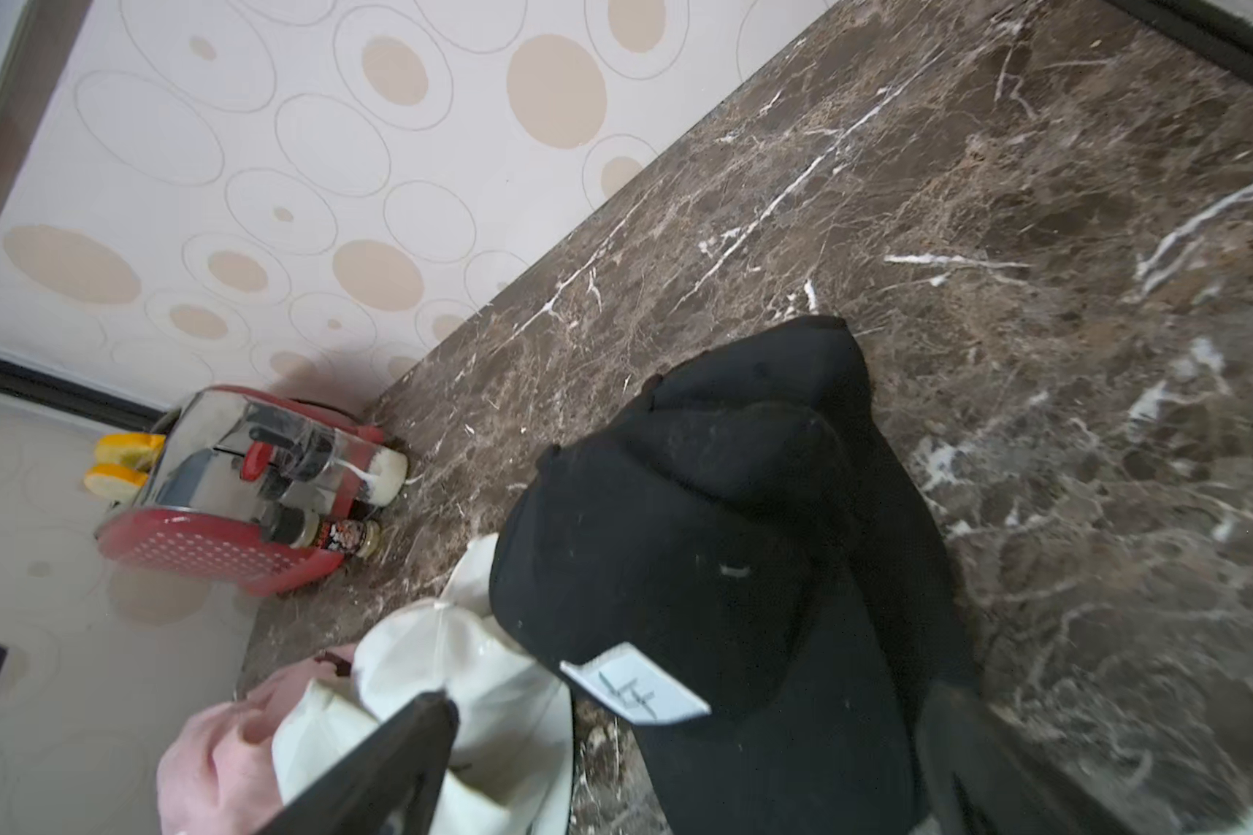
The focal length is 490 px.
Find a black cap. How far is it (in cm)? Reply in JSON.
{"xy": [680, 536], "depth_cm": 17.3}
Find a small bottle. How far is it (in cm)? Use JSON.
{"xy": [296, 527], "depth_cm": 51.7}
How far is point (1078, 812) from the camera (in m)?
0.064
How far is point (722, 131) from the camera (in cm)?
49.7
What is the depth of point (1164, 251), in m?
0.240
